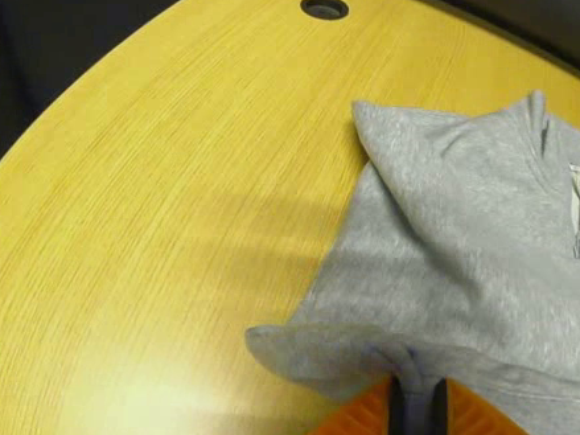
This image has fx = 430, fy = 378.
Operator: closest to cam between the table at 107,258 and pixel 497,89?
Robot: The table at 107,258
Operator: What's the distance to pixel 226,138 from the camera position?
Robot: 302 mm
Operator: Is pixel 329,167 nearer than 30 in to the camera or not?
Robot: Yep
